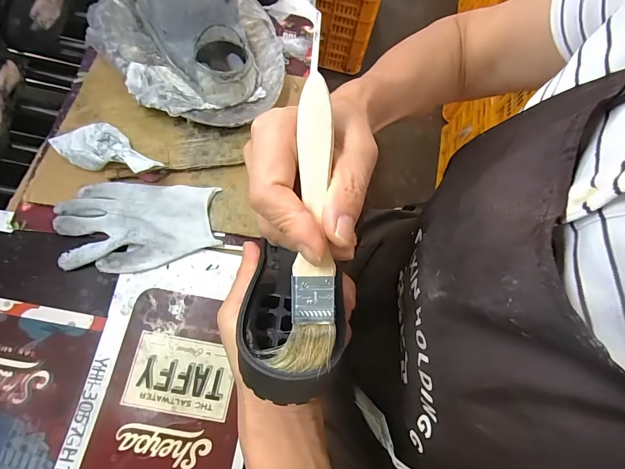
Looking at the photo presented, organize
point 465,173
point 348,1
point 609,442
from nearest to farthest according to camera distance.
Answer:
point 609,442 < point 465,173 < point 348,1

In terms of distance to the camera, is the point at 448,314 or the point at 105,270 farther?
the point at 105,270

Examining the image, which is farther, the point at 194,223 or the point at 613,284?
the point at 194,223

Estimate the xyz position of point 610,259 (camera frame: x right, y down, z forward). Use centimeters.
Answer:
(12.7, 1.1, 14.6)

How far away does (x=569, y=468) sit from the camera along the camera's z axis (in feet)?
0.47

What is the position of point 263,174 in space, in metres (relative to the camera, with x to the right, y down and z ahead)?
(-0.023, -0.028, 0.161)

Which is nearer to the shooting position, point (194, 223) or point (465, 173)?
point (465, 173)

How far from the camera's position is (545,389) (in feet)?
0.49

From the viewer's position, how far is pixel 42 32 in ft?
1.66

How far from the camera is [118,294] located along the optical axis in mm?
374

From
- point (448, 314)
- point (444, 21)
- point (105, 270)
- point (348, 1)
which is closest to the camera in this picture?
point (448, 314)

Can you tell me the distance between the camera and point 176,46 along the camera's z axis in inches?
16.79

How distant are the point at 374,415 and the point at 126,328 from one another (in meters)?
0.27

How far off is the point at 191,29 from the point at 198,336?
0.37 m

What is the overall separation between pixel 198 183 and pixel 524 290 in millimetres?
373

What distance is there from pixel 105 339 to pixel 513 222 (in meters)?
0.39

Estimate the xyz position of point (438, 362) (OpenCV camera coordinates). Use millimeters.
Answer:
(76, 77, 206)

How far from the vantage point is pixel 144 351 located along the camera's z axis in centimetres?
36.0

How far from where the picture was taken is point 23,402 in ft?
1.11

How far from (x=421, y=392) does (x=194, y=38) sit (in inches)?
17.75

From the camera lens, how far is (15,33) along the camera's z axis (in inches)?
18.88

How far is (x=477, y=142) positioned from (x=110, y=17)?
484mm

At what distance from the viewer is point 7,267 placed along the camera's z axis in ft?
1.22
